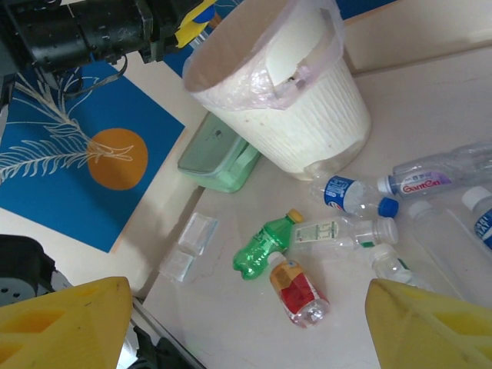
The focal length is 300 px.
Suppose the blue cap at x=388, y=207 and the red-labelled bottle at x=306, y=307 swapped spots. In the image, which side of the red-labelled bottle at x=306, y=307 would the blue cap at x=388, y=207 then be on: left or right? Left.
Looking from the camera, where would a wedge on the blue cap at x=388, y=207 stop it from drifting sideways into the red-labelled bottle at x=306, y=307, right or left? Left.
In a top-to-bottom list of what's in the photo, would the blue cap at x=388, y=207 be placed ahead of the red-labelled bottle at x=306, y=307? Yes.
